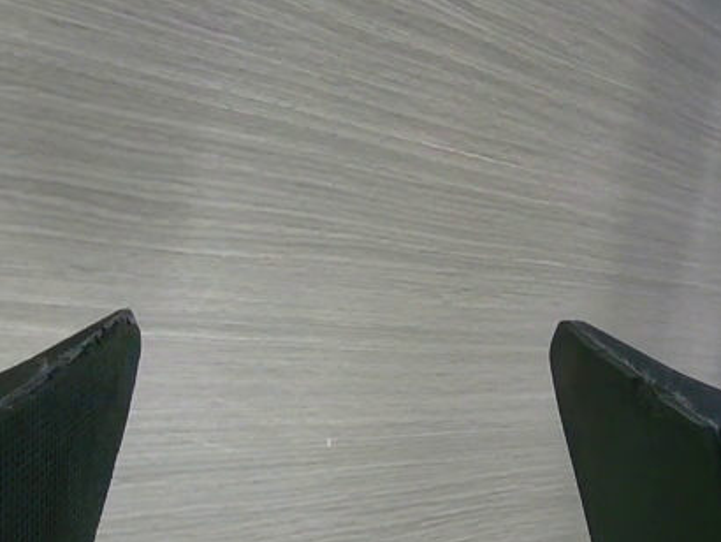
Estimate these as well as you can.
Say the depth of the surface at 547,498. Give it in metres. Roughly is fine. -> 0.45 m
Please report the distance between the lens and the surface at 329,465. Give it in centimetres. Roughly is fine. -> 35 cm
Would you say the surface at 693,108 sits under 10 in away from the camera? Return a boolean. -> False
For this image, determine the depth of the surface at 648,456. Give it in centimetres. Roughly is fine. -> 10 cm
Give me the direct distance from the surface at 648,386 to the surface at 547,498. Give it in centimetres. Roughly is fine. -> 38 cm
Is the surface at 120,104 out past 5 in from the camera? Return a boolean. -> True
